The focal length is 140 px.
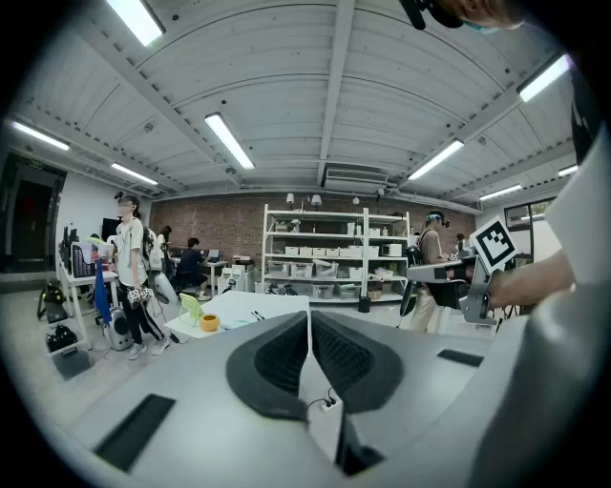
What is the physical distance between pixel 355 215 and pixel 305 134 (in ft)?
5.338

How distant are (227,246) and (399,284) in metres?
4.012

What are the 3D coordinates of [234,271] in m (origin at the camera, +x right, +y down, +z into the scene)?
(-1.262, 0.492, 2.423)

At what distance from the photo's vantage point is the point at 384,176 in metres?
2.434

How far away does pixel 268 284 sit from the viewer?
2.518 metres

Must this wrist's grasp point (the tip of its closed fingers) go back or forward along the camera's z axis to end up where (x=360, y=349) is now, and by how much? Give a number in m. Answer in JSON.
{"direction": "back", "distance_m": 0.048}

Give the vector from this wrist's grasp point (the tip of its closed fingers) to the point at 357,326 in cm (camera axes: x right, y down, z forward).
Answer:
(2.6, 0.0, -2.7)

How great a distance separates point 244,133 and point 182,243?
3.078m

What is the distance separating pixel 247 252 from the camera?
311.0cm

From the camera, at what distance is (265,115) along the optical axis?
141.1 cm

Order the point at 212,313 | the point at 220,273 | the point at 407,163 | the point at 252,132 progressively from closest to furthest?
the point at 212,313 < the point at 252,132 < the point at 407,163 < the point at 220,273

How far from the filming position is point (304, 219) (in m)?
3.015

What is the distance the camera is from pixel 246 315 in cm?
77.9

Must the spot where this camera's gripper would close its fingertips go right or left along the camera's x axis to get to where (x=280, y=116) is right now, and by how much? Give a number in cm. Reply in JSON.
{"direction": "left", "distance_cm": 31.2}

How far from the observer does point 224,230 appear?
3.121m

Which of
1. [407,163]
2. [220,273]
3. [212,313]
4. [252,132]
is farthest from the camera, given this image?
[220,273]

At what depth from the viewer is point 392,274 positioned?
256.5 cm

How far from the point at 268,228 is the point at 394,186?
296.1 centimetres

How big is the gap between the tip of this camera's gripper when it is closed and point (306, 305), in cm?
94.6

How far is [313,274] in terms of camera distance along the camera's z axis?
8.589 ft

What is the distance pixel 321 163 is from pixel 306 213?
35.53 inches

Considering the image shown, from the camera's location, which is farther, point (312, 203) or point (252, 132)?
point (312, 203)

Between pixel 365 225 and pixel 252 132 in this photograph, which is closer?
pixel 252 132

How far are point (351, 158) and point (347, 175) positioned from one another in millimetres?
326

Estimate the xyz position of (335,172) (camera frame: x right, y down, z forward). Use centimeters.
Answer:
(56.4, -131.4, 243.7)

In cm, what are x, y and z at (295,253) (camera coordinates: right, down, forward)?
(-16.4, 16.5, 257.8)

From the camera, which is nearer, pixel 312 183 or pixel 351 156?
pixel 351 156
